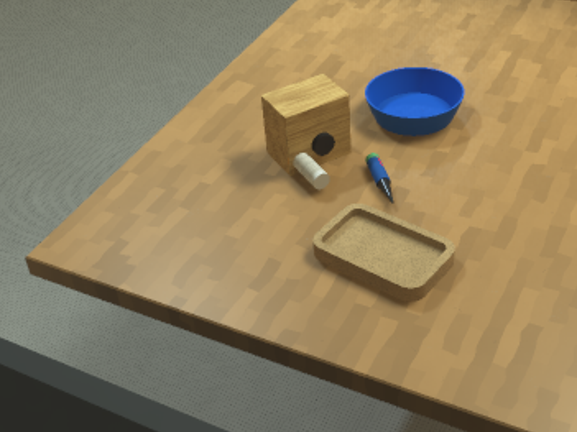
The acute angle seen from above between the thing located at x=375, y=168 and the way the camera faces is 7°.
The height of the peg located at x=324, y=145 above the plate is 0.008 metres.
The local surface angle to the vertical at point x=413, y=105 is 90°.
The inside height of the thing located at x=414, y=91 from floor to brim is 0.033 metres.
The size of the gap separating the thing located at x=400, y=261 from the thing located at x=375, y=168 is 0.029 metres.
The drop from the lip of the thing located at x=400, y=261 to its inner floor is 0.010 metres.
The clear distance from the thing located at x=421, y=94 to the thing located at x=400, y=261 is 0.160 metres.
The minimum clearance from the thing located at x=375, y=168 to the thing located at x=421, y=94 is 0.060 metres.
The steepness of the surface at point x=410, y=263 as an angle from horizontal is 0°.
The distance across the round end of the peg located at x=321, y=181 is 0.022 metres.
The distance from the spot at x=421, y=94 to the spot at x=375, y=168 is 0.198 metres.
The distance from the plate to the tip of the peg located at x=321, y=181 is 0.050 metres.
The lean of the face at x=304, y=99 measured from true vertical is 90°.
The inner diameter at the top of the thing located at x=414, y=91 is 0.122 metres.
